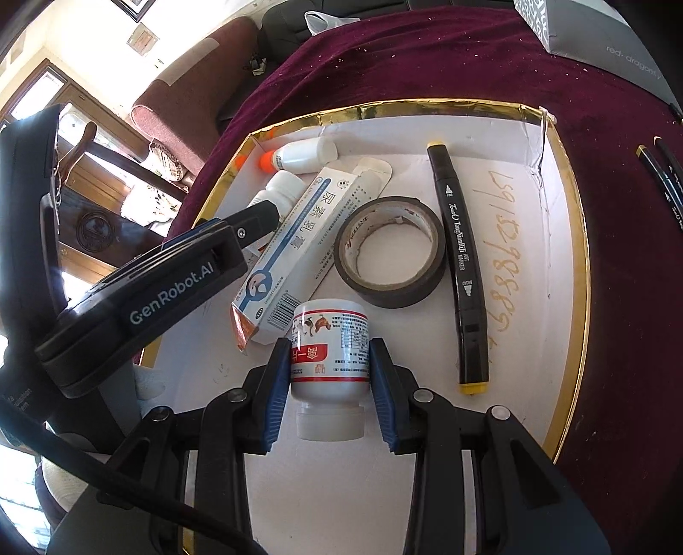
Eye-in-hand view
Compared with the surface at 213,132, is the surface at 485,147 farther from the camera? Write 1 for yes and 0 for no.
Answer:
0
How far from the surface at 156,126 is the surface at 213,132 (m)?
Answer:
0.304 m or so.
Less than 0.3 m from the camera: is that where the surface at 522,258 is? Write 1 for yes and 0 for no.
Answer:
1
